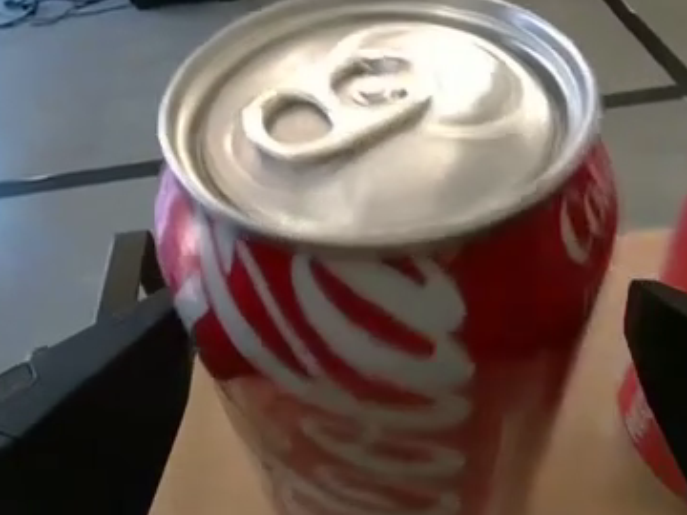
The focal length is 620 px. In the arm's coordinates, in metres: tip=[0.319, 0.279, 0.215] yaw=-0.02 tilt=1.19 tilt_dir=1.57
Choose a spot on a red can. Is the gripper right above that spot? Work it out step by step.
Red can: pixel (382, 241)
Going straight down, the gripper lands at: (414, 314)
Offset right in the image ≈ -0.005 m
Offset up in the image ≈ -0.019 m, ignoring height (the point only appears above the landing spot because of the viewpoint)
Image right, in the arm's axes = (cos(yaw), sin(yaw)) = (cos(-0.02), sin(-0.02)) = (1.000, -0.020)
Image up, in the arm's axes = (-sin(yaw), cos(yaw)) = (0.020, 1.000)
Move = offset right × image right + offset up × image up = -0.005 × (1.000, -0.020) + (-0.019) × (0.020, 1.000) = (-0.005, -0.019) m
New position = tip + move = (0.319, 0.279) + (-0.005, -0.019) = (0.314, 0.260) m
Distance to move = √((-0.005)² + (-0.019)²) = 0.01965 m
Lined up (within 0.02 m)? 0.01965 < 0.02, so yes
